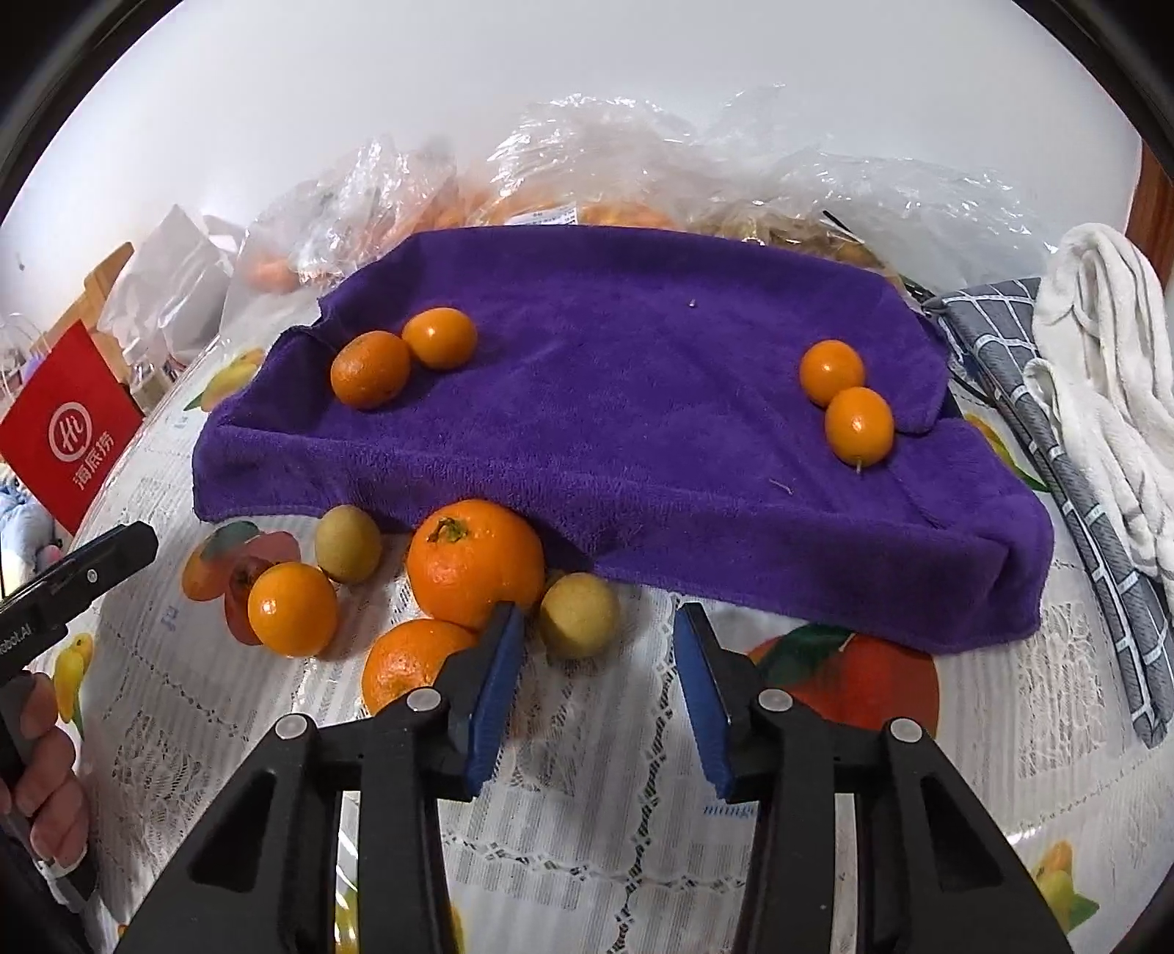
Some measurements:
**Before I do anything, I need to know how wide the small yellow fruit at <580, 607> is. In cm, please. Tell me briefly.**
It measures about 2.4 cm.

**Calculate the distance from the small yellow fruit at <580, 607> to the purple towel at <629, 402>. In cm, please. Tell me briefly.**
Just about 10.3 cm.

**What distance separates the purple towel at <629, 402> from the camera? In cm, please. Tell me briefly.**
The depth is 19.3 cm.

